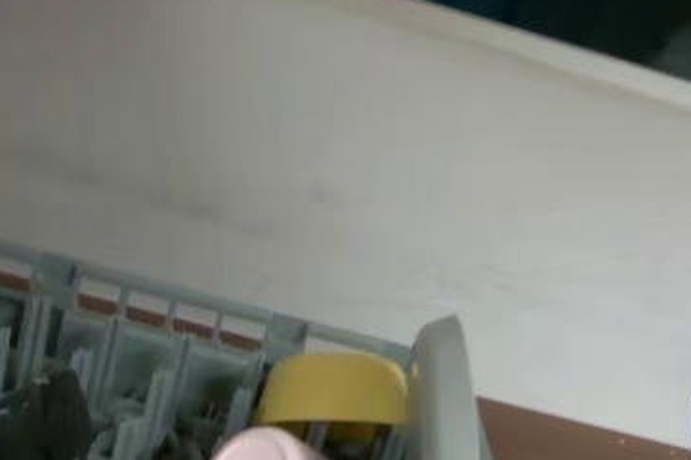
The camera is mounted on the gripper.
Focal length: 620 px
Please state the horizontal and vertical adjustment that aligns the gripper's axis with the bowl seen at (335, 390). left by 4.1 centimetres; down by 23.7 centimetres
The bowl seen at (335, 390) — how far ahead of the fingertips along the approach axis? 24.1 centimetres
